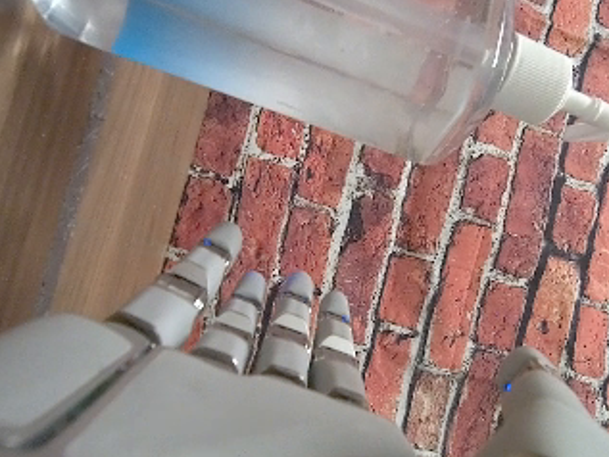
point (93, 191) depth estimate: 285 millimeters
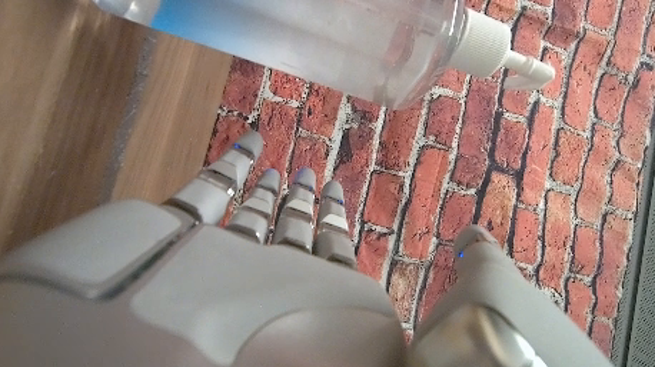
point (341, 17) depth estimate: 141 millimeters
